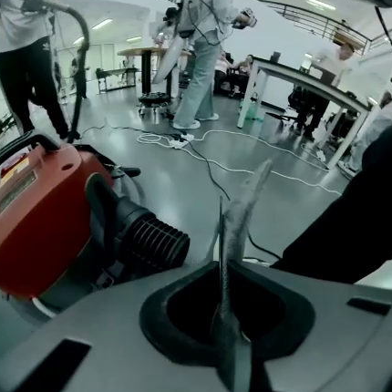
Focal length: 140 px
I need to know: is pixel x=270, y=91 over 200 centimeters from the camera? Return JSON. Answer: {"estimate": true}
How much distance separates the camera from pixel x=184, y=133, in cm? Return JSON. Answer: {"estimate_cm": 110.6}
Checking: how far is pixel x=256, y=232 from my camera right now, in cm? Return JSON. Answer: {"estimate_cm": 56.0}
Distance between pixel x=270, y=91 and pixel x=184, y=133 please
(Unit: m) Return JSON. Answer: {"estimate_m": 3.572}
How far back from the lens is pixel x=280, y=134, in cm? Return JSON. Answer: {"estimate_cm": 117.2}
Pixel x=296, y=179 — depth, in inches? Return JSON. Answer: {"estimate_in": 33.6}
